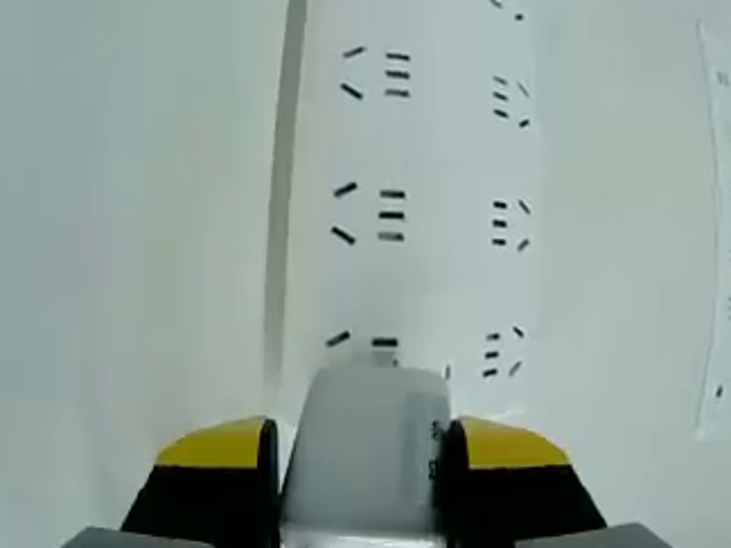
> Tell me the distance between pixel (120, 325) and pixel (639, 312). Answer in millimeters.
242 millimeters
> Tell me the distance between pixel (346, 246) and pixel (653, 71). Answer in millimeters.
221 millimeters
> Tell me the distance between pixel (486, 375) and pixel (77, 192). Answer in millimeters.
152 millimeters
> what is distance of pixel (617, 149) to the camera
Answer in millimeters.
Its depth is about 213 millimeters.
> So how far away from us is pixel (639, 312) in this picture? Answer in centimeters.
Its depth is about 22.5 centimeters.
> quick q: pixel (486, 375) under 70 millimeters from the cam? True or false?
false
